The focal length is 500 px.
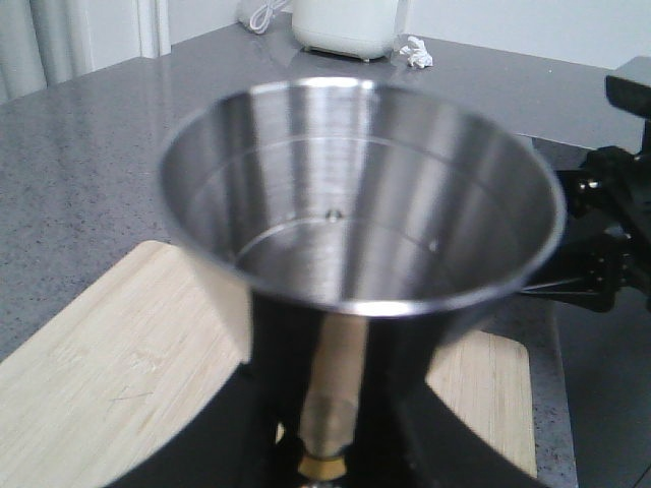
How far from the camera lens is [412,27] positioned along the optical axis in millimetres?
1220

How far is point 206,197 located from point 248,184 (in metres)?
0.013

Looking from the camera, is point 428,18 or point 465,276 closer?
point 465,276

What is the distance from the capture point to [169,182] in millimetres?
78

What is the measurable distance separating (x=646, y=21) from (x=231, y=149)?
1239 mm

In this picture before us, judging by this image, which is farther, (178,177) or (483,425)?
(483,425)

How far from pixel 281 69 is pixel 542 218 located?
0.830 m

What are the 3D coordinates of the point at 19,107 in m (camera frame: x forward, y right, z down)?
(0.594, -0.359, -0.137)

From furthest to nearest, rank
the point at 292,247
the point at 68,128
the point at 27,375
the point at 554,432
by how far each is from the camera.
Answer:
the point at 68,128 > the point at 554,432 > the point at 27,375 > the point at 292,247

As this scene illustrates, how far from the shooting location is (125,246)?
0.395 meters

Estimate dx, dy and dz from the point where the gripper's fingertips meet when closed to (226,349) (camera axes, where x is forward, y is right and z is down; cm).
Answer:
(17.9, -5.8, 4.1)

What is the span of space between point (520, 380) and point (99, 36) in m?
0.703

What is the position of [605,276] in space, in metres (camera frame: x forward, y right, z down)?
(0.265, 0.146, 0.027)

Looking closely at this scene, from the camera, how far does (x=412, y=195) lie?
0.110m

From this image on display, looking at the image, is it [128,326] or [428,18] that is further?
[428,18]

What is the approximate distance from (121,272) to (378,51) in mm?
773

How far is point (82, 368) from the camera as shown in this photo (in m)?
0.272

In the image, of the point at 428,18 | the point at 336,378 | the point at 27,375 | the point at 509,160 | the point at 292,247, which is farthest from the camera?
the point at 428,18

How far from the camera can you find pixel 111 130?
0.571 metres

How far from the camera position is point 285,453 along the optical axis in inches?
2.68

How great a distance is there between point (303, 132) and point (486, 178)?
1.51 inches

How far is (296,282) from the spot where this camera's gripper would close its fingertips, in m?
0.020

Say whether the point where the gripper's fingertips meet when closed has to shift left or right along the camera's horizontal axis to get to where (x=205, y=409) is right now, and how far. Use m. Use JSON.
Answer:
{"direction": "left", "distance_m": 0.017}

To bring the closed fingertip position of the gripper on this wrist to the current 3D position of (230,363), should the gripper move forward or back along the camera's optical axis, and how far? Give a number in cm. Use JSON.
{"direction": "forward", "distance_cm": 17.0}

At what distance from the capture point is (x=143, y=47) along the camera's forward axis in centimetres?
81.2

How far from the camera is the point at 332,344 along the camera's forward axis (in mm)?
60

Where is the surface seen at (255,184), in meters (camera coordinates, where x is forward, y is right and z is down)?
(0.105, -0.015, -0.008)
